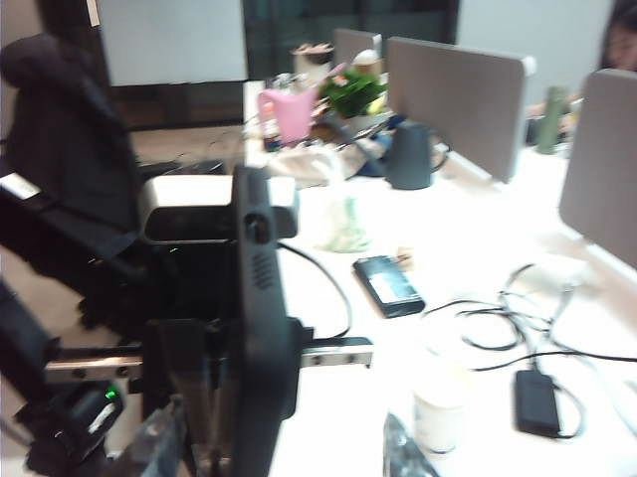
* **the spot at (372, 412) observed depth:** 0.58 meters
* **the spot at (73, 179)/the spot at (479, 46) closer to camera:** the spot at (73, 179)
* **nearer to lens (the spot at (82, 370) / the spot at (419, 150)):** the spot at (82, 370)
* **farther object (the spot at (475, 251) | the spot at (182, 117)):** the spot at (182, 117)
